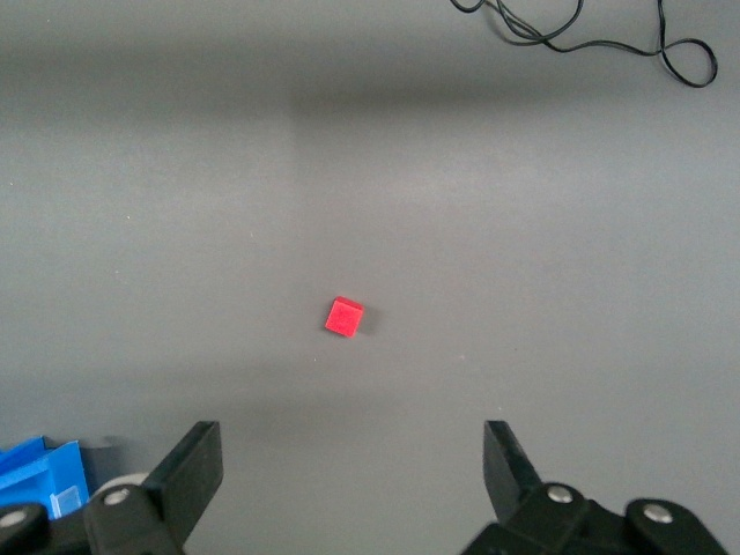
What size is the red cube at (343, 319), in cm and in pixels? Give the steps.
True size ≈ 4.4 cm
Opposite edges: (338, 333), (351, 300)
Size in pixels = sqrt((351 - 338)^2 + (333 - 300)^2) = 35 px
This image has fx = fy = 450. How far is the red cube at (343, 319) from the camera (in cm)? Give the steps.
Depth = focal length * true size / size in pixels = 450 * 4.4 / 35 = 56.6 cm
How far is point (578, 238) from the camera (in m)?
0.566
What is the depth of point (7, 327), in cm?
56.7
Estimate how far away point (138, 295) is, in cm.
56.5
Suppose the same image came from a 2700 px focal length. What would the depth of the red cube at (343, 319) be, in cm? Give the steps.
Depth = focal length * true size / size in pixels = 2700 * 4.4 / 35 = 339.4 cm
